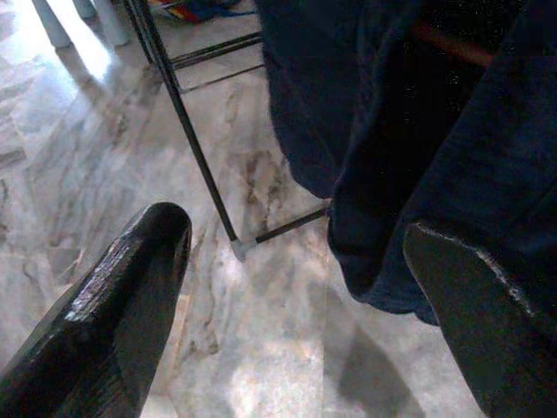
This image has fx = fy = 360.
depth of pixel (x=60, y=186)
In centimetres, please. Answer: 98.1 cm.
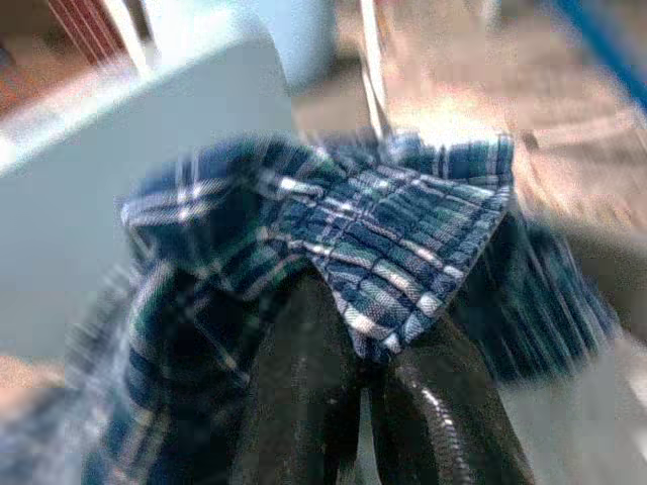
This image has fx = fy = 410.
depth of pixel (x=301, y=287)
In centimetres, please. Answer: 7.4 cm.
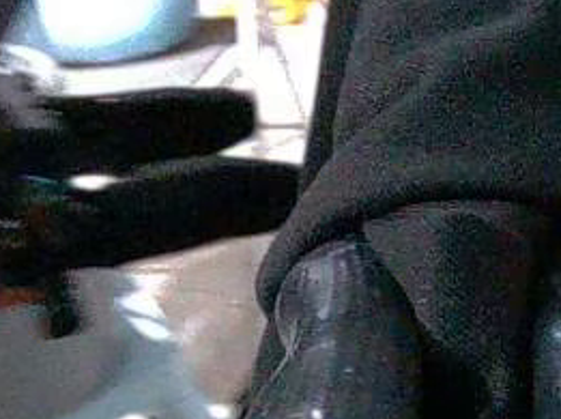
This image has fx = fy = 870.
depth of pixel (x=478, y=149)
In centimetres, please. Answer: 8.7 cm.
